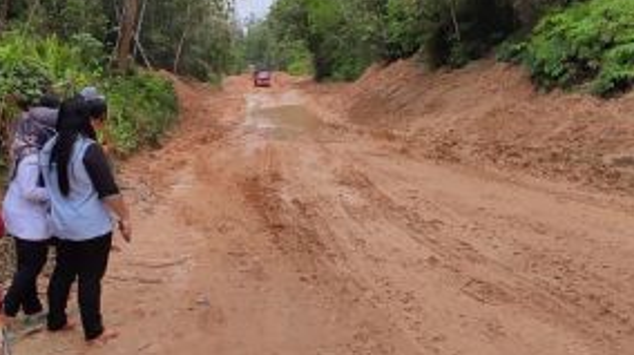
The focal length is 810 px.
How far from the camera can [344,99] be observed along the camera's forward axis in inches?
1298

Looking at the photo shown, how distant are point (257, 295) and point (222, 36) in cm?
4795

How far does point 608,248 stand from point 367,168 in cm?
533

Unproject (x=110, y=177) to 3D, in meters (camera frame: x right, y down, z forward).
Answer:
(-1.34, 0.00, 5.18)

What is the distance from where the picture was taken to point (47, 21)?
1898 cm

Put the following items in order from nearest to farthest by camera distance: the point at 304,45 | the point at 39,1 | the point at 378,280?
the point at 378,280 < the point at 39,1 < the point at 304,45

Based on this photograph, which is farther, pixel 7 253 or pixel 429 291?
pixel 7 253

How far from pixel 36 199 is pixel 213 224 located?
3.48m

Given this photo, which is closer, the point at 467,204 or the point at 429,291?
the point at 429,291

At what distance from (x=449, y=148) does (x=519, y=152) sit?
141 cm

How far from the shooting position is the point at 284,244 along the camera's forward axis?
801 centimetres

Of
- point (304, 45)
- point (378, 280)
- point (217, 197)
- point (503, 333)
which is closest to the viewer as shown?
point (503, 333)

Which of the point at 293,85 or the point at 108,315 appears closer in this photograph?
the point at 108,315

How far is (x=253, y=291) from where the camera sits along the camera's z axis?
6.55m

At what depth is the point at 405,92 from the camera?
25.1 meters

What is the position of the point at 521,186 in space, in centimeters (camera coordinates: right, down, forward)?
(253, 9, 1066)

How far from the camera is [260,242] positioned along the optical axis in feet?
26.8

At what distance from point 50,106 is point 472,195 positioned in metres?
5.67

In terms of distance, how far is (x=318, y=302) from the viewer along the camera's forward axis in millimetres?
6194

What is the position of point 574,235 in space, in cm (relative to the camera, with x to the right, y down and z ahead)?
(236, 52, 795)

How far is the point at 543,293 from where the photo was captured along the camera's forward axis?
6249mm

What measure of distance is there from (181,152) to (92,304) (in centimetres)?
1049

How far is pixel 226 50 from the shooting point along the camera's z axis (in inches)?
2196
